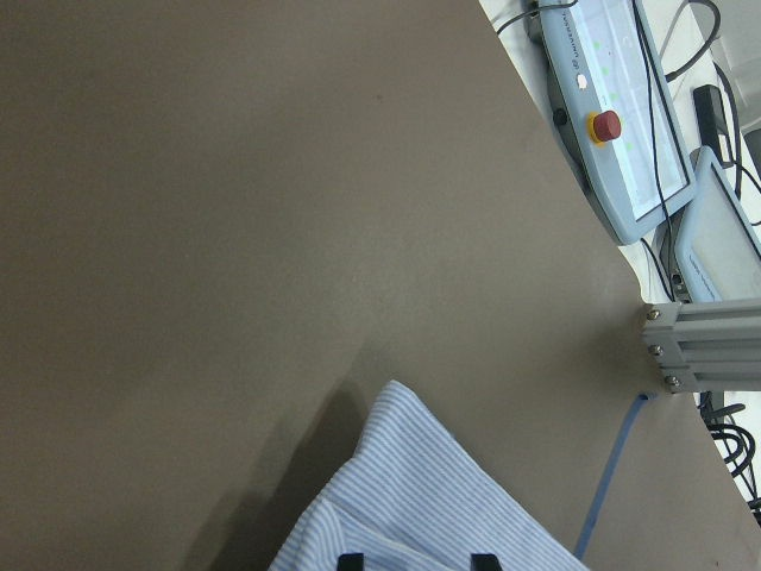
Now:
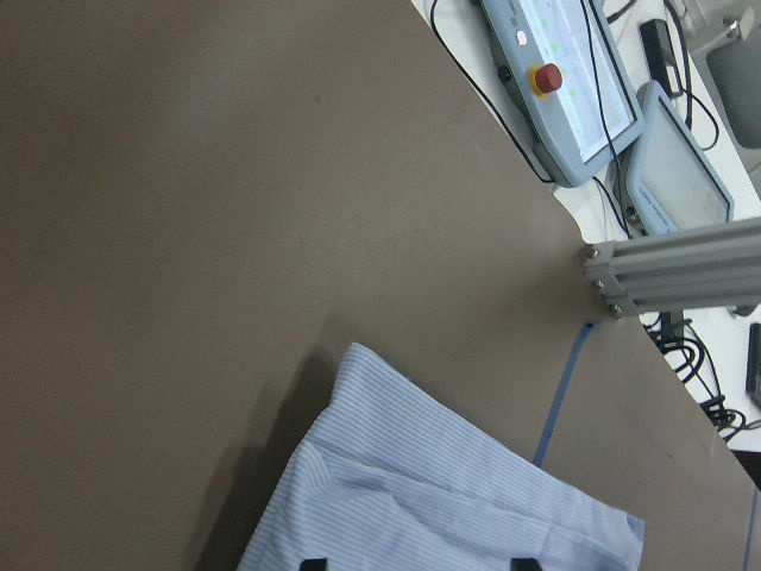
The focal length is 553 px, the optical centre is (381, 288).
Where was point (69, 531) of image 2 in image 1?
out of view
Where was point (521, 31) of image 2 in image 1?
[581, 75]
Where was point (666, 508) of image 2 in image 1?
out of view
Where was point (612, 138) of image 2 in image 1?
[665, 198]
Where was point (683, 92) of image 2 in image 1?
[733, 163]
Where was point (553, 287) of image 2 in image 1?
[609, 346]
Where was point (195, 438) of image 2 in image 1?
[186, 478]
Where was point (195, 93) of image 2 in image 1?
[244, 64]
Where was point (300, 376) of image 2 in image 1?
[323, 414]
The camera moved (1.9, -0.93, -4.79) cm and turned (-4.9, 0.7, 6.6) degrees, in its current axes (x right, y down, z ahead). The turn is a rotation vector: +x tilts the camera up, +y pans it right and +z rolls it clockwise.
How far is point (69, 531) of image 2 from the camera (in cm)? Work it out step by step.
In image 1: out of view, so can't triangulate
Depth: about 20.8 cm
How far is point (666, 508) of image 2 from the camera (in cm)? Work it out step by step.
In image 1: out of view, so can't triangulate
Depth: about 50.8 cm
